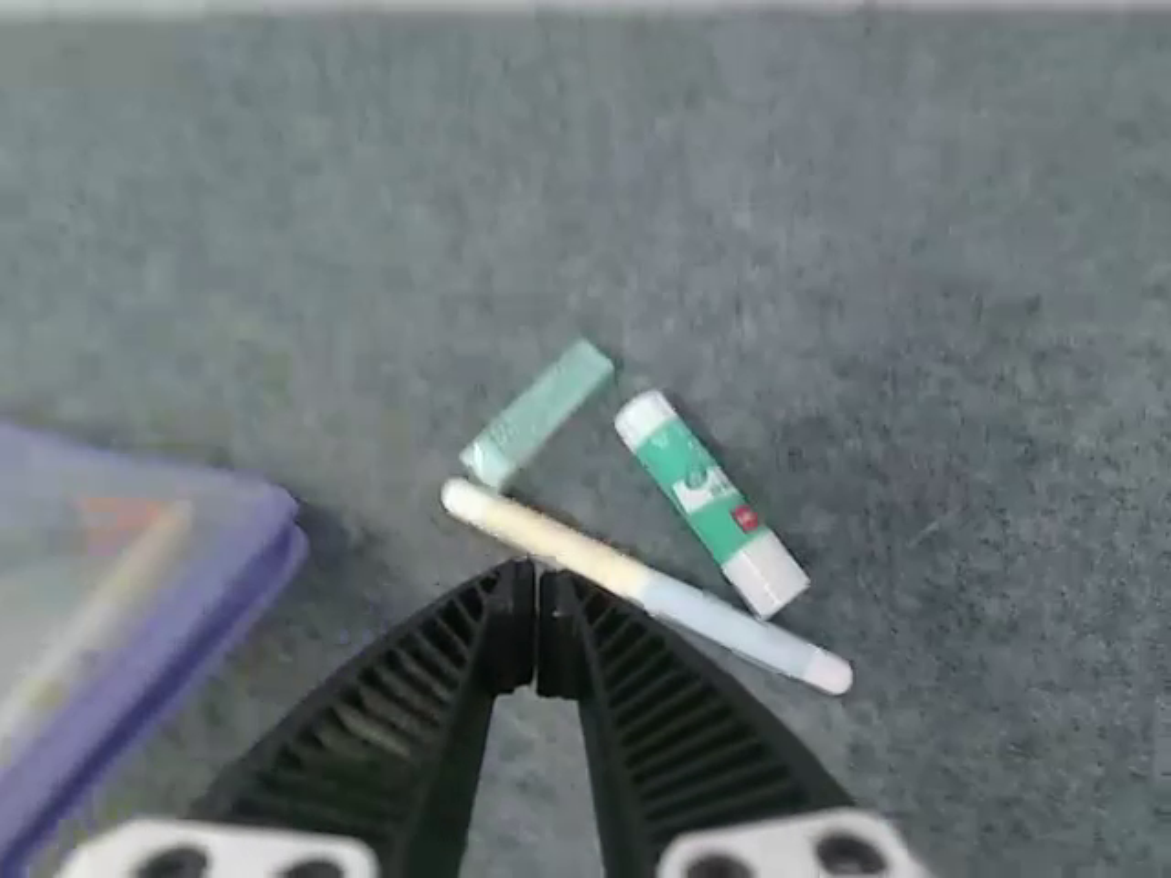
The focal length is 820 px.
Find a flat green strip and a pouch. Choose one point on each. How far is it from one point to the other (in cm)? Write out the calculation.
Flat green strip: at (537, 412), depth ≈ 30.0 cm
Pouch: at (128, 586), depth ≈ 27.6 cm
Gap across the image ≈ 14.6 cm
Depth gap = 30.0 - 27.6 = 2.4 cm
Total distance = √(gap across the image² + depth gap²) = √(14.6² + 2.4²) = 14.8 cm
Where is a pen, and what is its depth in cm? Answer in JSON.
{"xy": [641, 582], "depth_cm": 27.2}
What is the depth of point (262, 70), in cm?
37.0
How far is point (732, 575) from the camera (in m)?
0.268
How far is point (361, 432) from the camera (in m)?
0.301
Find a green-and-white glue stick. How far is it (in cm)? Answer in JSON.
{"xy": [710, 498], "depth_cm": 27.2}
